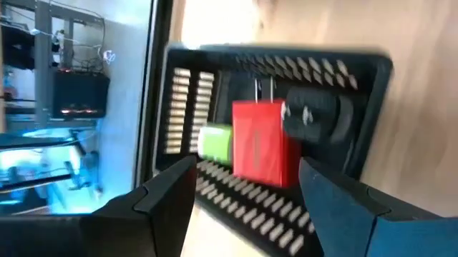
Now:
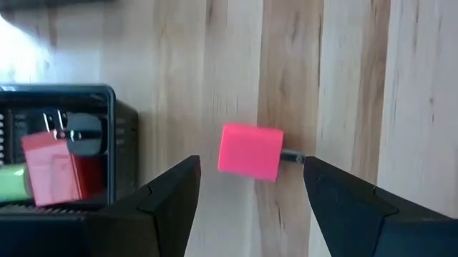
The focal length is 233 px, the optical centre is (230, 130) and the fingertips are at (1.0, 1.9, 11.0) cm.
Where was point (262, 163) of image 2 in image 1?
out of view
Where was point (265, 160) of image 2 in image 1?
out of view
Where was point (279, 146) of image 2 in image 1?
out of view
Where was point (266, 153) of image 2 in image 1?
out of view
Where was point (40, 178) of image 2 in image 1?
[242, 148]
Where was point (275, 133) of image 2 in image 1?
out of view
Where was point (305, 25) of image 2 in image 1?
out of view
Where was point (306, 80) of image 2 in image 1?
out of view
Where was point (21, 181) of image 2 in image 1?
[225, 145]
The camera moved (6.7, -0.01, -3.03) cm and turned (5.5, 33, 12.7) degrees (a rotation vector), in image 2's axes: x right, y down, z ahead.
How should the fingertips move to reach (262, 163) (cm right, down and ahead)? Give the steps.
Same point in image 1: out of view, so can't triangulate
Estimated depth: about 14.7 cm
Right of the camera = (x - centre x) * depth / focal length = (262 - 230) * 14.7 / 233 = 2.0 cm
Down from the camera = (y - centre y) * depth / focal length = (163 - 130) * 14.7 / 233 = 2.1 cm
Offset = (right, down, depth) - fingertips = (2.0, 2.1, 14.7) - (1.0, 1.9, 11.0) = (1.0, 0.2, 3.7) cm
Between the fingers? no
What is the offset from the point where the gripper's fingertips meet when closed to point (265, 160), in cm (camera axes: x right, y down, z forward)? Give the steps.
Same point in image 1: out of view, so can't triangulate
Estimated depth: about 14.6 cm
Right of the camera = (x - centre x) * depth / focal length = (265 - 230) * 14.6 / 233 = 2.2 cm
Down from the camera = (y - centre y) * depth / focal length = (160 - 130) * 14.6 / 233 = 1.9 cm
Offset = (right, down, depth) - fingertips = (2.2, 1.9, 14.6) - (1.0, 1.9, 11.0) = (1.2, 0.0, 3.6) cm
Between the fingers? no
